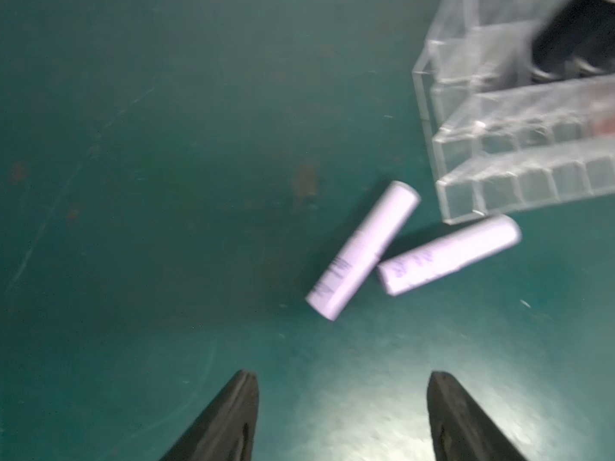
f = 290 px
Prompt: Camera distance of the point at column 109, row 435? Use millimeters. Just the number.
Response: 164

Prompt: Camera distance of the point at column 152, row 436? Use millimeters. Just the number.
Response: 163

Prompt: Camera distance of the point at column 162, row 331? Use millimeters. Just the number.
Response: 168

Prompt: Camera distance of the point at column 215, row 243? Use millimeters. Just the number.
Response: 171

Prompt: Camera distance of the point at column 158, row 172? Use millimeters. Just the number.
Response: 176

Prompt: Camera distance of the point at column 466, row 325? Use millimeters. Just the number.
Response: 158

